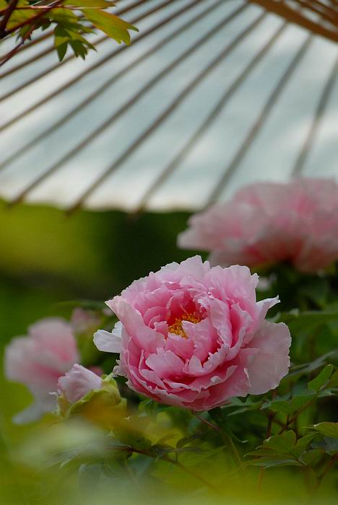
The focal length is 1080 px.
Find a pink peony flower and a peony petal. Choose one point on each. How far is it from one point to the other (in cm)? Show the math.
Pink peony flower: pixel (196, 335), depth: about 89.9 cm
Peony petal: pixel (269, 357), depth: about 89.3 cm
Gap across the image: about 6.3 cm
Depth gap = 89.9 - 89.3 = 0.6 cm
Straight-line distance = sqrt(gap across the image^2 + depth gap^2) = sqrt(6.3^2 + 0.6^2) = 6.3 cm
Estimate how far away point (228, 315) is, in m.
0.902
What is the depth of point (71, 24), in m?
1.036
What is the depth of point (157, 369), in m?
0.887
